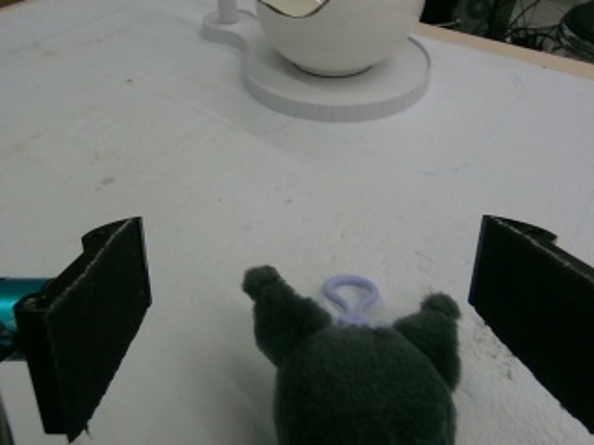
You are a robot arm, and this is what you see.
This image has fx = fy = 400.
What's the range from the camera to the spot at pixel (x=75, y=288)? Reply in plain English.
The distance from the camera to the spot at pixel (x=75, y=288) is 6.7 cm.

The spot at pixel (x=73, y=104) or the spot at pixel (x=23, y=151): which one is farther away from the camera? Reply in plain English.
Comparing how far the spot at pixel (x=73, y=104) and the spot at pixel (x=23, y=151) are from the camera, the farther is the spot at pixel (x=73, y=104).

Please verify whether the lens is less than 70 cm from the spot at pixel (x=6, y=132). True or false?
True

depth of the spot at pixel (x=405, y=388)
Reply in plain English.
Relative to the camera, the spot at pixel (x=405, y=388) sits at a depth of 12.8 cm.

Pick the nearer of the spot at pixel (x=39, y=267) and the spot at pixel (x=245, y=171). Reply in plain English.
Of the spot at pixel (x=39, y=267) and the spot at pixel (x=245, y=171), the shallower in depth is the spot at pixel (x=39, y=267).

What's the straight distance from the spot at pixel (x=73, y=104) over to the spot at pixel (x=245, y=171)? Reply in plain English.
The spot at pixel (x=73, y=104) and the spot at pixel (x=245, y=171) sit about 18.8 cm from each other.

Measure how far the spot at pixel (x=23, y=151) and the spot at pixel (x=39, y=267) are from each other. Reply in plain English.
In the real scene, the spot at pixel (x=23, y=151) and the spot at pixel (x=39, y=267) are separated by 12.9 cm, point to point.

